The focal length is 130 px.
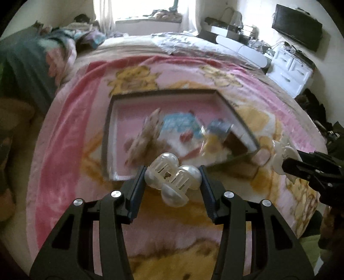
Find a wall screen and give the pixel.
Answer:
[296, 28]

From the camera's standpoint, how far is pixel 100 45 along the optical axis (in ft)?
2.803

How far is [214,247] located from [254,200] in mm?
116

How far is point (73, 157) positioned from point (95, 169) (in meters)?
0.066

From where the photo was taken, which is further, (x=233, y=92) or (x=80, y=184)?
(x=233, y=92)

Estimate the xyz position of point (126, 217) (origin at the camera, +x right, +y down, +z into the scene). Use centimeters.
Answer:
(-2.5, 4.4, 6.1)

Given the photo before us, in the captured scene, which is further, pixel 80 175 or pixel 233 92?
pixel 233 92

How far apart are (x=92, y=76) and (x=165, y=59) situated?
0.354 meters

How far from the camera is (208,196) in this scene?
7.9cm

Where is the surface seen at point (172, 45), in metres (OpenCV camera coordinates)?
(0.007, -0.648, 0.777)

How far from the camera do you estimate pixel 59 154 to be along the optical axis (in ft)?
0.713

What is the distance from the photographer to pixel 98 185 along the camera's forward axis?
0.196 metres

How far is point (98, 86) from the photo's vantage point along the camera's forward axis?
0.387m

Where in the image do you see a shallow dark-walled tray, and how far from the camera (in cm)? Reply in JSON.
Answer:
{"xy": [107, 133], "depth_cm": 23.6}

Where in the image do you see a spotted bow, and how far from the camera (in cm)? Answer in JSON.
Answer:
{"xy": [148, 133], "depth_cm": 20.5}

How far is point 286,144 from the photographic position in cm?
12.2

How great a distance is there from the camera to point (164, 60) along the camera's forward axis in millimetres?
559

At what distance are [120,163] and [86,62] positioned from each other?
2.477 ft

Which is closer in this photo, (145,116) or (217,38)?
(145,116)

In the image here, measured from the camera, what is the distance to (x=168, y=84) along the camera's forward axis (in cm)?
41.9
